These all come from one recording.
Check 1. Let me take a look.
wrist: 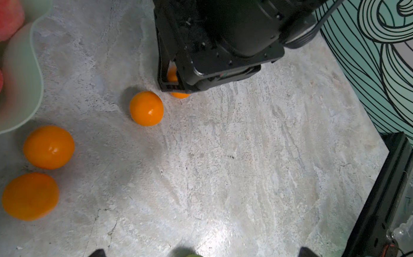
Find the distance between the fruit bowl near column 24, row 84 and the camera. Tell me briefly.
It's roughly 12.8 cm from the lens.
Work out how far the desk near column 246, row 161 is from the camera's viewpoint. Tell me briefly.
Roughly 25.2 cm from the viewpoint.
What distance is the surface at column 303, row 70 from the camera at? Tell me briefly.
About 34.2 cm from the camera.
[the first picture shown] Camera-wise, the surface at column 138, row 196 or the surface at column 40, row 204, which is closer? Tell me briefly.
The surface at column 40, row 204 is nearer.
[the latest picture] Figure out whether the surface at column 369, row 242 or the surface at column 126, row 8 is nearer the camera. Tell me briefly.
The surface at column 126, row 8 is closest.
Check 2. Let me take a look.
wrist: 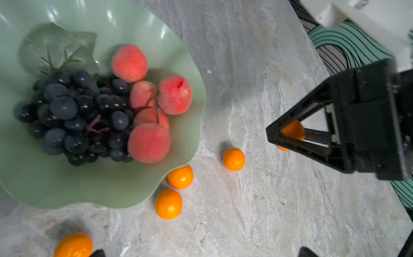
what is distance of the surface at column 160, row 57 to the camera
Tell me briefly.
About 26.8 cm from the camera.
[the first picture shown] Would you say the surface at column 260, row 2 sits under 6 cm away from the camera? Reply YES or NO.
NO
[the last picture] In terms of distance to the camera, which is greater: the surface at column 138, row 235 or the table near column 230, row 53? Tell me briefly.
My answer is the table near column 230, row 53.
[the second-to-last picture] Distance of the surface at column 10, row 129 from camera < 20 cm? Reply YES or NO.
YES
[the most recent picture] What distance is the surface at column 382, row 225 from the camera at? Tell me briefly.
Approximately 39.5 cm.
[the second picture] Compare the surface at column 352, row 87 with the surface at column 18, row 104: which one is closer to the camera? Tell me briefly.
It's the surface at column 352, row 87.
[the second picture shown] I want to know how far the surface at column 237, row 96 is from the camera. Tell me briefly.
It's roughly 35.3 cm from the lens.
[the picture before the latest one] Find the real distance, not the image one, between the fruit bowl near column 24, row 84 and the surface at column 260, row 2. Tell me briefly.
Close to 14.9 cm.
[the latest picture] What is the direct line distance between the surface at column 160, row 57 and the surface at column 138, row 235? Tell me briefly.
Estimated: 20.9 cm.
